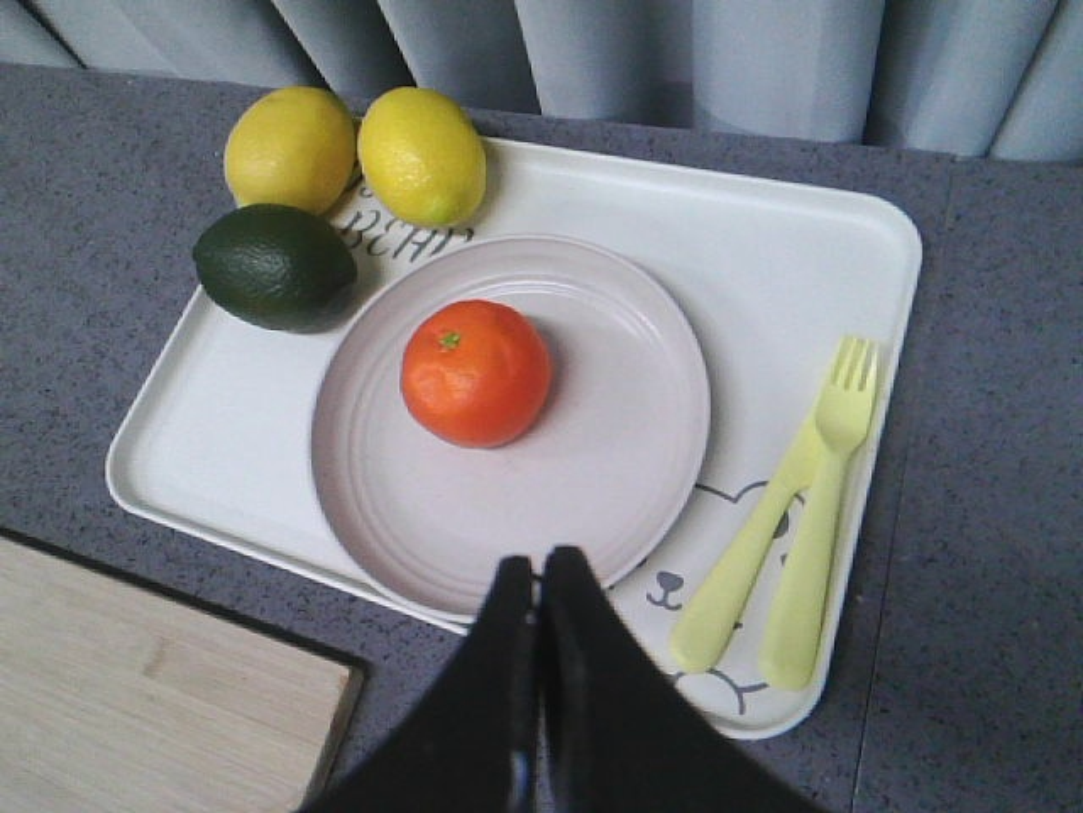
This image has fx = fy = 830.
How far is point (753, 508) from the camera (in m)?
0.371
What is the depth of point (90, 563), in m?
0.440
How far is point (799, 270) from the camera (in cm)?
42.0
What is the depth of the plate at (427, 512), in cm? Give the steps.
Physical size ≈ 19.5 cm
Opposite edges: (313, 469), (706, 374)
Apparent size = √((706 - 313)² + (469 - 374)²) = 404 px
Depth = focal length × physical size / apparent size = 830 × 19.5 / 404 = 40.1 cm
